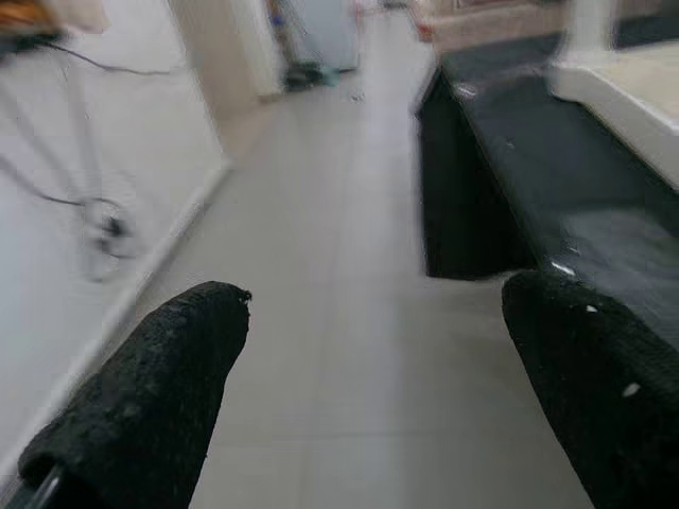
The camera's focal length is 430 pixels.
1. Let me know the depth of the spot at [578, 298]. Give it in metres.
0.079
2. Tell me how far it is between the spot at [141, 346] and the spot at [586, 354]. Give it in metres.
0.073
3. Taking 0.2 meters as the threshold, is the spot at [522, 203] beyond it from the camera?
yes
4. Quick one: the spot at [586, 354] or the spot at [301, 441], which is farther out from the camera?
spot at [301, 441]
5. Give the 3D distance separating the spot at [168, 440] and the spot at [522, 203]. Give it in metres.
0.328
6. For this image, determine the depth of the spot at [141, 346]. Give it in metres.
0.068
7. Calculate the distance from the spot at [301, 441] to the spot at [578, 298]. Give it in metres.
0.984
